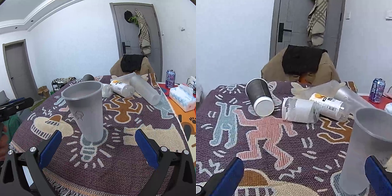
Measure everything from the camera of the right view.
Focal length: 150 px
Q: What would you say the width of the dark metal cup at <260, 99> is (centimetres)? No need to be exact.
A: Approx. 7 centimetres.
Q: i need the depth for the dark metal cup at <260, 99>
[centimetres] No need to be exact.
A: Approx. 43 centimetres.
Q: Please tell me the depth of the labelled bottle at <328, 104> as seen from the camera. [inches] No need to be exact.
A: Approx. 18 inches.
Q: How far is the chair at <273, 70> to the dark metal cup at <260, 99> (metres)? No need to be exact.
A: Approx. 0.76 metres.
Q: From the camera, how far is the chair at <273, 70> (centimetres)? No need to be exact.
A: Approx. 112 centimetres.
